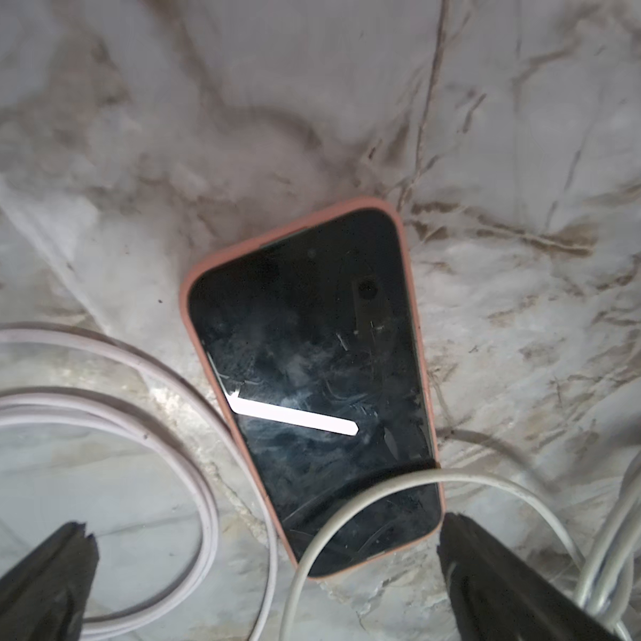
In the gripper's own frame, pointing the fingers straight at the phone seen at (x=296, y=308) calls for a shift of 1 cm to the right and 4 cm up.
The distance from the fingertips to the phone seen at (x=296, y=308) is 6 cm.
